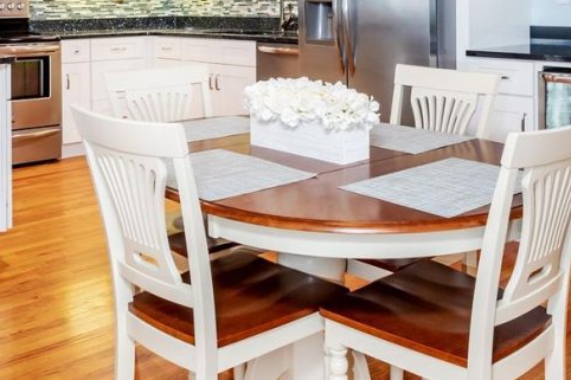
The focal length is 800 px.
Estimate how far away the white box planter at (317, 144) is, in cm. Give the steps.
Endpoints: (249, 139), (370, 147)
Actual span ≈ 34.7 cm
Span in pixels = √((370 − 249)² + (147 − 139)²) = 121 px
Distance = focal length × actual span ÷ span in pixels = 800 × 34.7 ÷ 121 = 229.4 cm
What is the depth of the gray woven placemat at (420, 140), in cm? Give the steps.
Endpoints: (372, 128), (464, 141)
Actual span ≈ 29.0 cm
Span in pixels = √((464 − 372)² + (141 − 128)²) = 93 px
Distance = focal length × actual span ÷ span in pixels = 800 × 29.0 ÷ 93 = 249.5 cm
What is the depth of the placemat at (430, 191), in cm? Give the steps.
Endpoints: (342, 188), (499, 167)
Actual span ≈ 38.2 cm
Span in pixels = √((499 − 342)² + (188 − 167)²) = 158 px
Distance = focal length × actual span ÷ span in pixels = 800 × 38.2 ÷ 158 = 193.4 cm
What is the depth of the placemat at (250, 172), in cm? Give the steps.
Endpoints: (167, 185), (313, 172)
Actual span ≈ 37.8 cm
Span in pixels = √((313 − 167)² + (185 − 172)²) = 147 px
Distance = focal length × actual span ÷ span in pixels = 800 × 37.8 ÷ 147 = 205.7 cm
